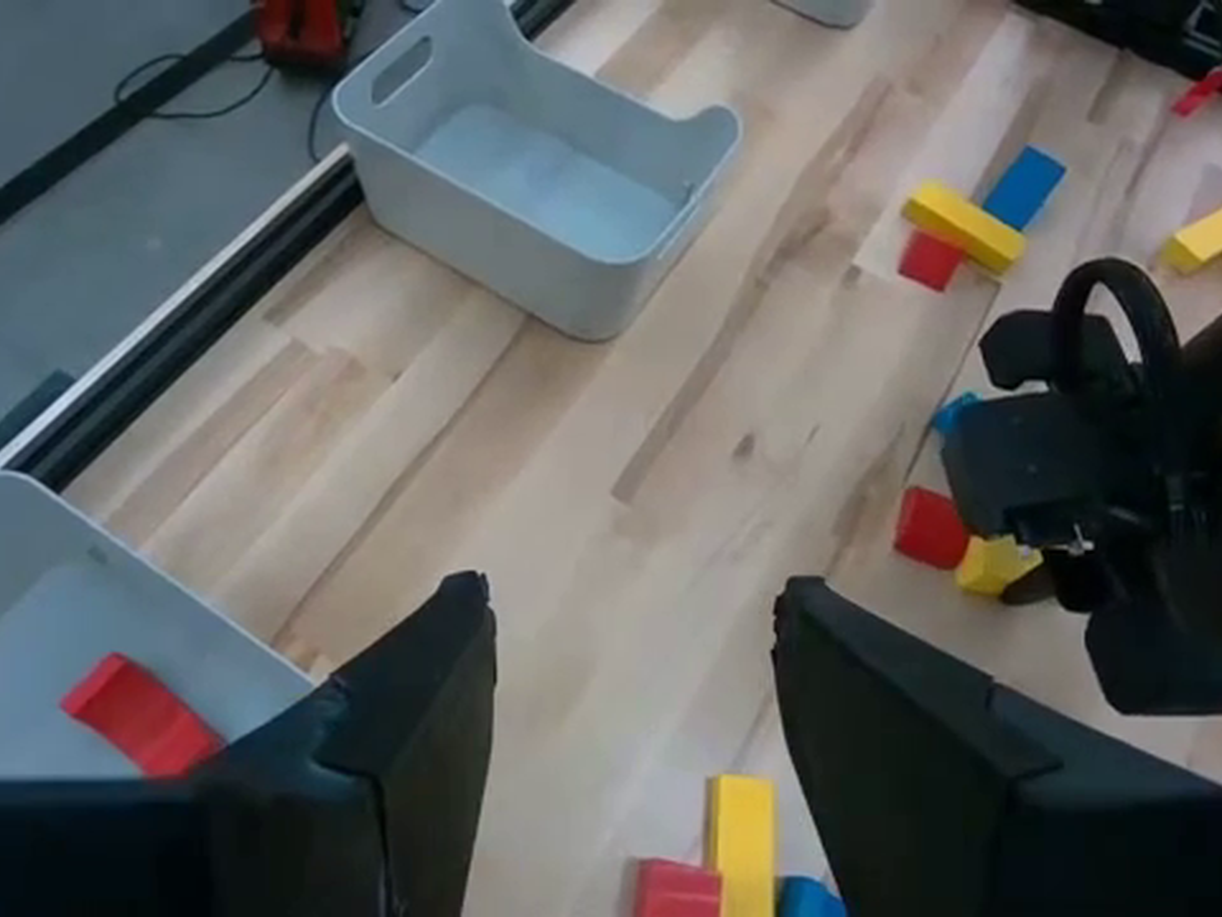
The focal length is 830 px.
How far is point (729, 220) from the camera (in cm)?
52.4
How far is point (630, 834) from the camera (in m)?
0.36
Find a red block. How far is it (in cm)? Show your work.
Location: (930, 533)
Endpoints: (898, 517), (966, 539)
Size in the image = sqrt((966 - 898)^2 + (539 - 517)^2) = 71 px
Physical size ≈ 3.6 cm
Depth = focal length * physical size / size in the image = 830 * 3.6 / 71 = 42.1 cm
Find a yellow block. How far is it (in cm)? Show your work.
Location: (943, 212)
Endpoints: (911, 194), (1016, 257)
Size in the image = sqrt((1016 - 911)^2 + (257 - 194)^2) = 122 px
Physical size ≈ 7.5 cm
Depth = focal length * physical size / size in the image = 830 * 7.5 / 122 = 51.0 cm
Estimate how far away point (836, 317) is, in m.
0.50
